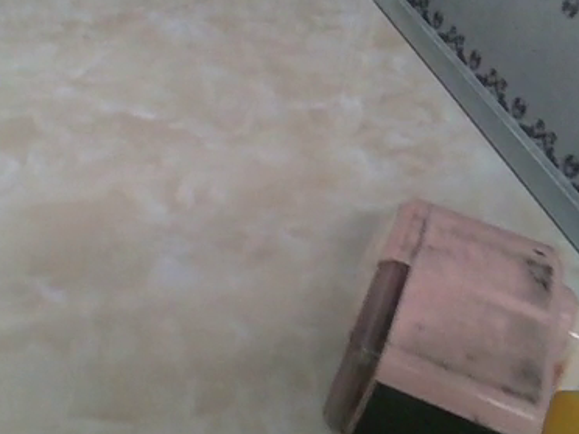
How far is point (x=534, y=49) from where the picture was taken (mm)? It's 411 mm away.
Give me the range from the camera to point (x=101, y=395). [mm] About 219 mm from the camera.
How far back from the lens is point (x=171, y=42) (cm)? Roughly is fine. Close to 38 cm.
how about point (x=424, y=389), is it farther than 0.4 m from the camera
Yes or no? No.
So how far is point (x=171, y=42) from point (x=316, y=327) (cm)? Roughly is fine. The distance is about 22 cm.
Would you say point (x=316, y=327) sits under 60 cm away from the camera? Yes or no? Yes.
